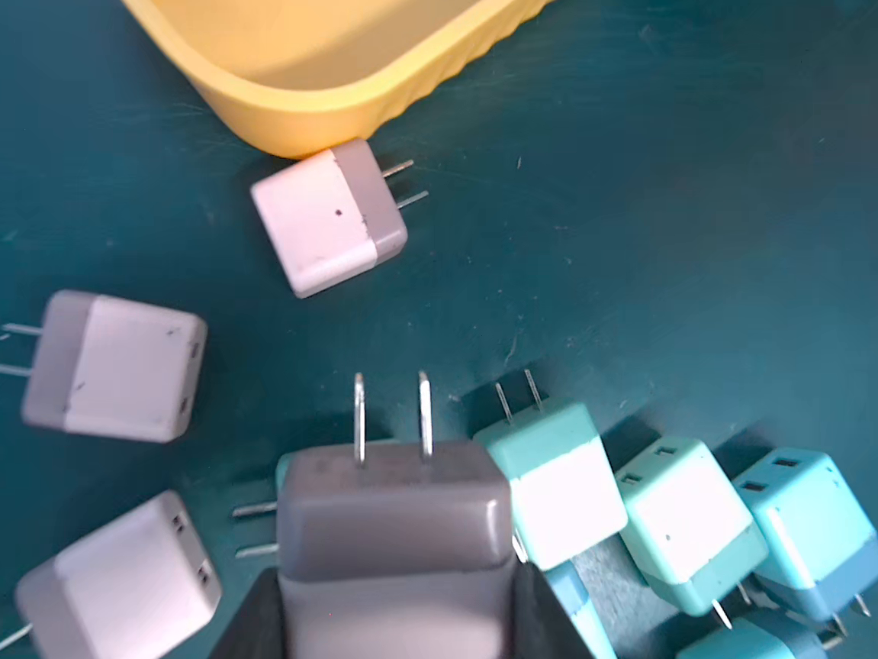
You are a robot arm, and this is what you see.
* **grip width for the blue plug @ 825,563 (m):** 0.045
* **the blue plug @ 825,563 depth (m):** 0.189
